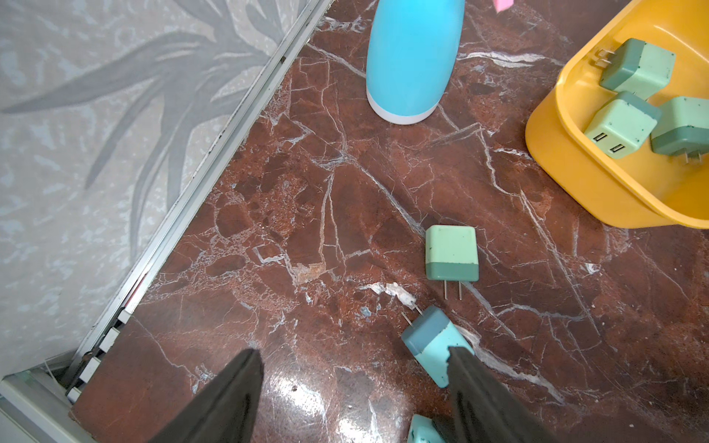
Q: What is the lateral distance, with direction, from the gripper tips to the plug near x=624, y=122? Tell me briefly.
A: From here, 25.6 centimetres right.
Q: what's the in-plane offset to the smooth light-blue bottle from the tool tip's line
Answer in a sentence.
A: I'd say 4.7 centimetres right and 11.7 centimetres up.
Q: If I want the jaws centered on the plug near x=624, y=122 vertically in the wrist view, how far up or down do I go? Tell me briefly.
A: 6.0 centimetres up in the tool frame.
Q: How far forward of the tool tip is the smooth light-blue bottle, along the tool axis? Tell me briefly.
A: Roughly 16.3 centimetres.
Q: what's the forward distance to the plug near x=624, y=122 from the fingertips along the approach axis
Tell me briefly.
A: About 18.4 centimetres, forward only.
